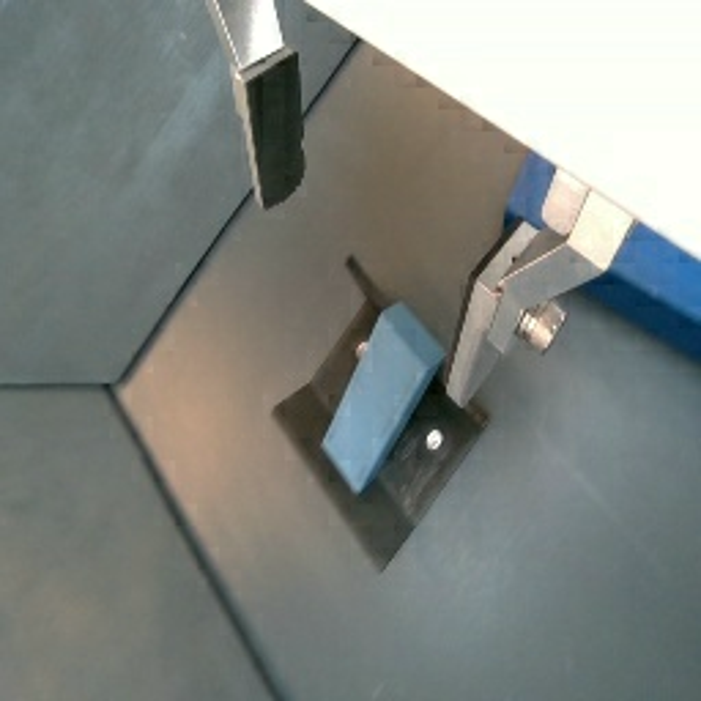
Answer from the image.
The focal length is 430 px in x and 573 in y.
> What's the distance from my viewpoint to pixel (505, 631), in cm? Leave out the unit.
29.9
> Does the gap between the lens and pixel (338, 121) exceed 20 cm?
yep
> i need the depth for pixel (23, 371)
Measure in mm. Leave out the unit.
387
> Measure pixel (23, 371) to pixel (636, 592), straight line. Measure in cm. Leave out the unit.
51.0
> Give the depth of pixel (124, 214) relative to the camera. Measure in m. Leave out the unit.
0.377
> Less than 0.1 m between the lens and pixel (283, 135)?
nope
